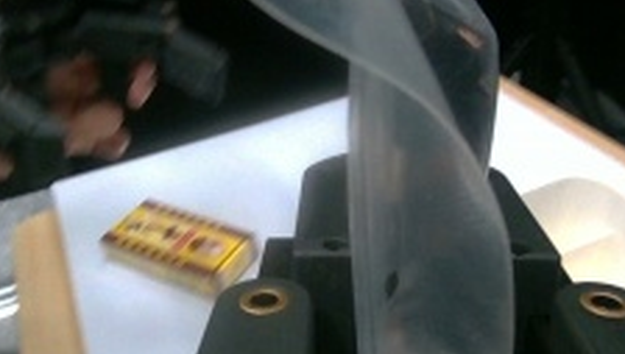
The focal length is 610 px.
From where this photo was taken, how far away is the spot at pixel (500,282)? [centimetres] About 7.2 cm
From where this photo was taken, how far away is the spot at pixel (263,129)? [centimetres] About 68.0 cm
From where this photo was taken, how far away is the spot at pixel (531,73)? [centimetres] About 165.1 cm
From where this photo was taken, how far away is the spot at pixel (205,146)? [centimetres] About 66.2 cm
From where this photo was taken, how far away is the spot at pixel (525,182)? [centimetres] About 55.8 cm
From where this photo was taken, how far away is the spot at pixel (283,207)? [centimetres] About 56.4 cm
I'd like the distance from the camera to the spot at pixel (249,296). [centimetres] About 7.7 cm
